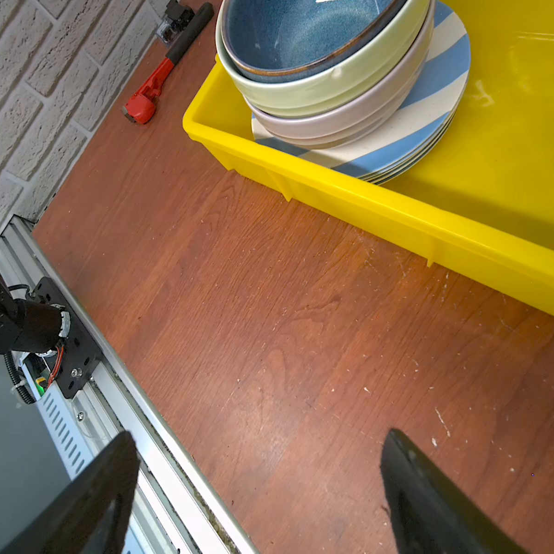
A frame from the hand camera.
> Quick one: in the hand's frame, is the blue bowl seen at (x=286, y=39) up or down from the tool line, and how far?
It's 13.3 cm up in the gripper's frame.
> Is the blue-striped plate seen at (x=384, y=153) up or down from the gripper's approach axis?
Shift up.
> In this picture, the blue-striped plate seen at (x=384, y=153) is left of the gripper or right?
I'd say right.
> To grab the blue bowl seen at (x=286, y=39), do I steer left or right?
Right.
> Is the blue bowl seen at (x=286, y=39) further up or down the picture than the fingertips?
The blue bowl seen at (x=286, y=39) is further up in the picture.
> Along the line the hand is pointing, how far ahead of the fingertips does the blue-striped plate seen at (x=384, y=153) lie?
Roughly 21.6 cm.
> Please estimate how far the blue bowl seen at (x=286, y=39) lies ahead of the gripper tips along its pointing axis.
Estimated 26.0 cm.
